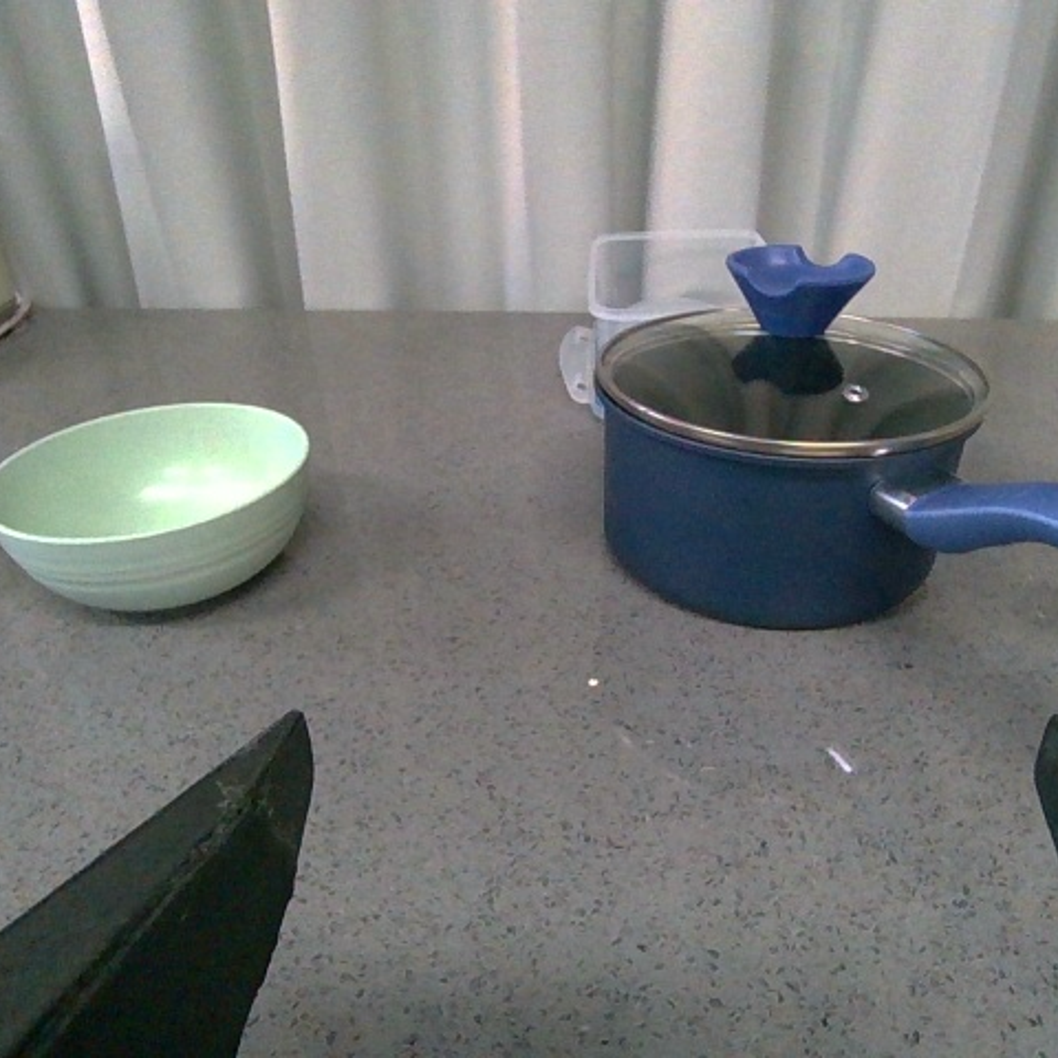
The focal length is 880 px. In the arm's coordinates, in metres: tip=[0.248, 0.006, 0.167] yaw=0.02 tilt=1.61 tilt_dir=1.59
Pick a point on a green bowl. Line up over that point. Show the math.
Green bowl: pixel (146, 503)
Going straight down, the gripper lands: below the picture
Gap right in the picture: about -0.232 m
Gap up in the picture: about 0.319 m
Picture right, in the arm's axes = (cos(yaw), sin(yaw)) = (cos(0.02), sin(0.02)) = (1.000, 0.020)
Picture up, in the arm's axes = (-sin(yaw), cos(yaw)) = (-0.020, 1.000)
Move = gap right * picture right + gap up * picture up = -0.232 * (1.000, 0.020) + 0.319 * (-0.020, 1.000) = (-0.238, 0.314) m
Target = tip + move = (0.248, 0.006) + (-0.238, 0.314) = (0.010, 0.320) m
Distance to move = sqrt((-0.238)^2 + 0.314^2) = 0.394 m
Lined up to begin with (within 0.02 m)? 0.394 >= 0.02, so no
